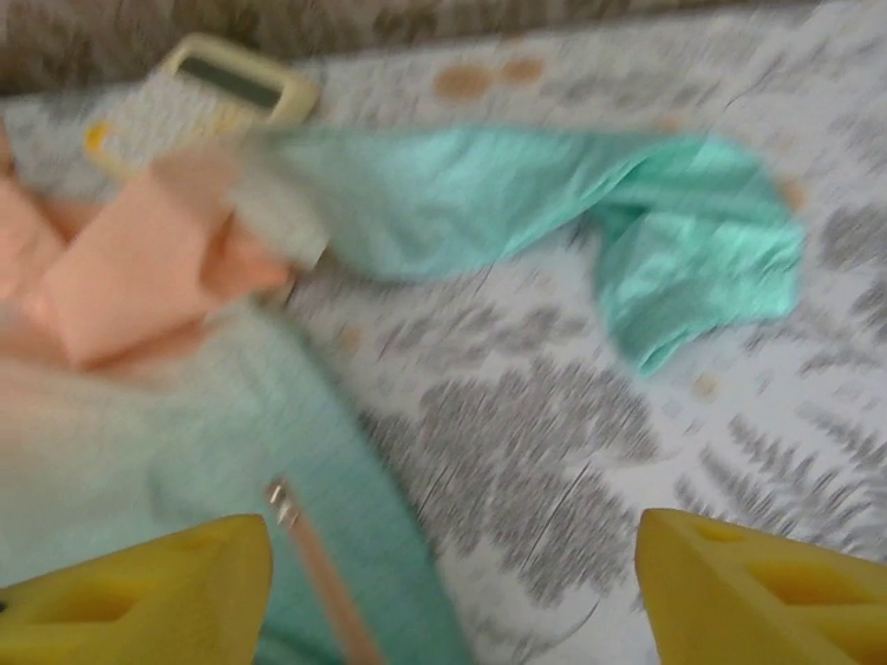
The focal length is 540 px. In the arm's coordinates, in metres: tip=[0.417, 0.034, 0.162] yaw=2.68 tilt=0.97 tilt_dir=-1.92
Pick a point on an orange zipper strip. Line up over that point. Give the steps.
Orange zipper strip: pixel (316, 561)
Spot straight below the gripper: (507, 597)
Error right in the image ≈ -0.081 m
Error up in the image ≈ 0.015 m
Image right, in the arm's axes = (cos(yaw), sin(yaw)) = (cos(2.68), sin(2.68)) = (-0.895, 0.445)
Image up, in the arm's axes = (-sin(yaw), cos(yaw)) = (-0.445, -0.895)
Move = error right × image right + error up × image up = -0.081 × (-0.895, 0.445) + 0.015 × (-0.445, -0.895) = (0.066, -0.049) m
Target = tip + move = (0.417, 0.034) + (0.066, -0.049) = (0.483, -0.015) m
Length of the move = √(0.066² + (-0.049)²) = 0.082 m
Lined up before the move (within 0.02 m)? 0.082 ≥ 0.02, so no
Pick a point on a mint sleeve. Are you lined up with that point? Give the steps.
Mint sleeve: pixel (555, 194)
Spot straight below the gripper: (507, 597)
Error right in the image ≈ 0.037 m
Error up in the image ≈ 0.175 m
Image right, in the arm's axes = (cos(yaw), sin(yaw)) = (cos(2.68), sin(2.68)) = (-0.895, 0.445)
Image up, in the arm's axes = (-sin(yaw), cos(yaw)) = (-0.445, -0.895)
Move = error right × image right + error up × image up = 0.037 × (-0.895, 0.445) + 0.175 × (-0.445, -0.895) = (-0.111, -0.140) m
Target = tip + move = (0.417, 0.034) + (-0.111, -0.140) = (0.306, -0.106) m
Length of the move = √((-0.111)² + (-0.140)²) = 0.179 m
Lined up (within 0.02 m)? 0.179 ≥ 0.02, so no
